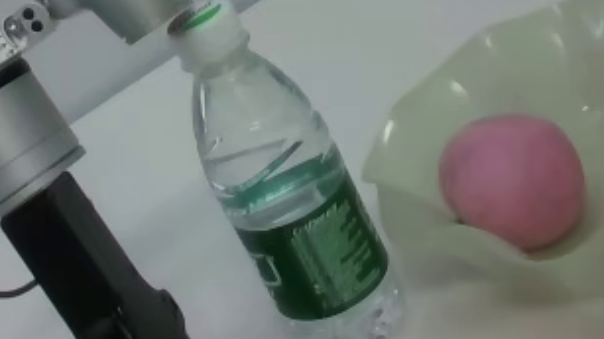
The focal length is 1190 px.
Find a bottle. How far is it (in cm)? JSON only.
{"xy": [274, 166], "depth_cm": 51.9}
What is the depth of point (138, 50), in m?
0.98
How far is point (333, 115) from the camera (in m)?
0.77
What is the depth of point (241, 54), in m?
0.51
